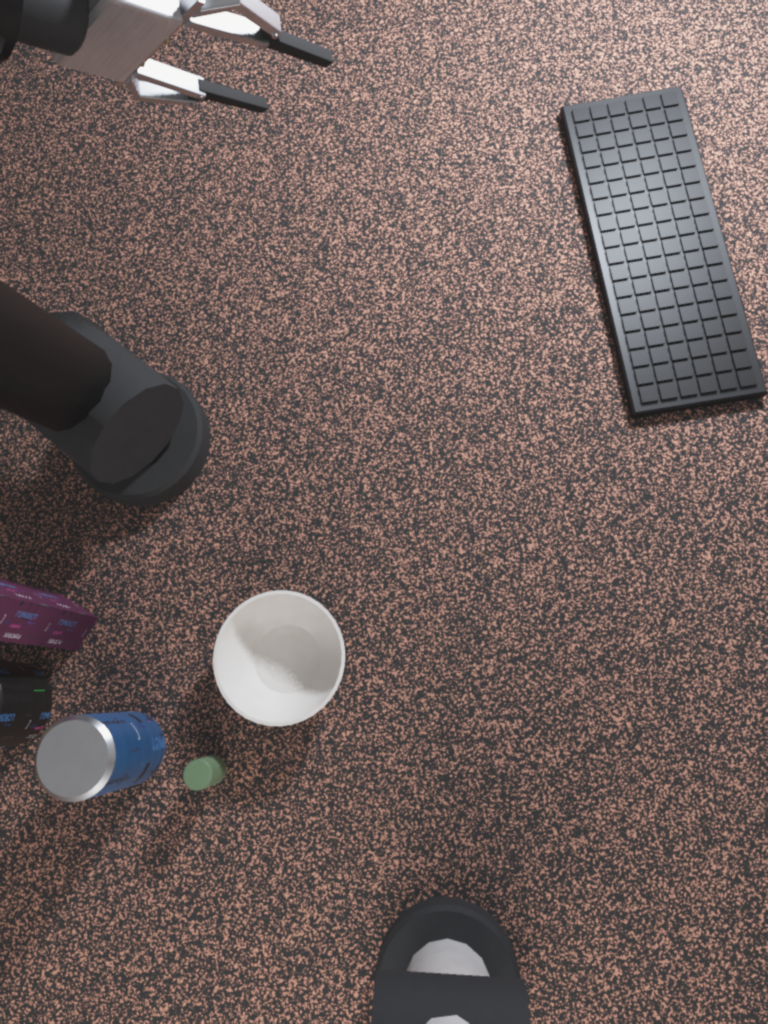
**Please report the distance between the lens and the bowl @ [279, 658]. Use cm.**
roughly 72.9 cm

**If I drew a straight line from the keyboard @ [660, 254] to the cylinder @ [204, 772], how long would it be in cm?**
roughly 66.2 cm

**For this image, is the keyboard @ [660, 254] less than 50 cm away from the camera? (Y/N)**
N

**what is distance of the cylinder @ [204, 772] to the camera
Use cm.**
roughly 66.8 cm

